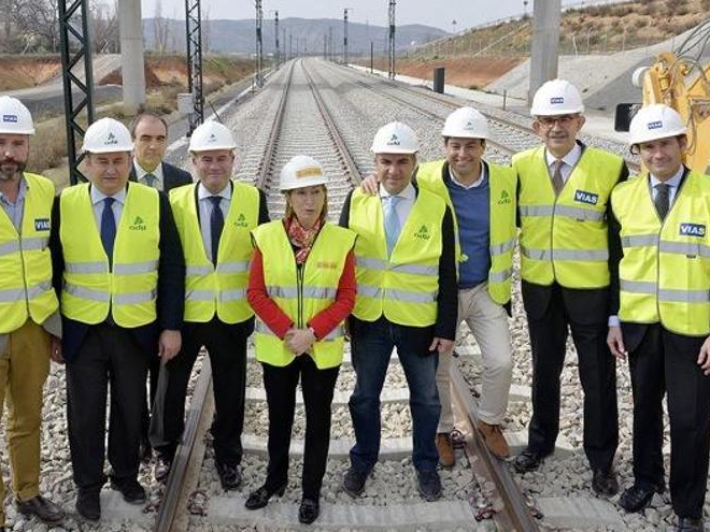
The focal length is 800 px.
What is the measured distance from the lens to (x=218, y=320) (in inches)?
176

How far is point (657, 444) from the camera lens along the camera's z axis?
451 centimetres

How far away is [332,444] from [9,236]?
238 centimetres

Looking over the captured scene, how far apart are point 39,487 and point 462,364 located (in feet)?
10.5

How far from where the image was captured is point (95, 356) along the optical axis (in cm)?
428

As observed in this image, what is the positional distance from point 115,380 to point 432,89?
4164cm

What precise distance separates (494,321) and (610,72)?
3232 centimetres

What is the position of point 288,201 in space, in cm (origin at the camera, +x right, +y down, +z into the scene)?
(-35, -34, 419)

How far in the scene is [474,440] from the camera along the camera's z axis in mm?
5038

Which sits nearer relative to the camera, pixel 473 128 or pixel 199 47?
pixel 473 128

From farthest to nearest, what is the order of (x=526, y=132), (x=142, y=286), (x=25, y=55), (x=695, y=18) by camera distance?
(x=25, y=55) → (x=695, y=18) → (x=526, y=132) → (x=142, y=286)

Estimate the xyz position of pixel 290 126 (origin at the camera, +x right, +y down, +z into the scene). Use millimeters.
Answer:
(-1974, -4307, 24549)

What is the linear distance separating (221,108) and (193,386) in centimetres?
3059

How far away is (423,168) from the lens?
15.7ft

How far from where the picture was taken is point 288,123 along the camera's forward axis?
25.8 metres

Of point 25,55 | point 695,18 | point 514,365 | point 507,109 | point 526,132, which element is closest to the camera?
point 514,365

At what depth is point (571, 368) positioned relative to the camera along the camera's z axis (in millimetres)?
6221

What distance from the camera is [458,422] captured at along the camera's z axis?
17.5 feet

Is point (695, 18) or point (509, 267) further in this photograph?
point (695, 18)

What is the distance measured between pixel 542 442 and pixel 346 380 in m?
1.68

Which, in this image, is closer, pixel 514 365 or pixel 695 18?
pixel 514 365

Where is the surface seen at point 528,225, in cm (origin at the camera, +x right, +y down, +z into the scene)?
(103, -24, 478)

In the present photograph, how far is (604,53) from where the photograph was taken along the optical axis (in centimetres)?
4453
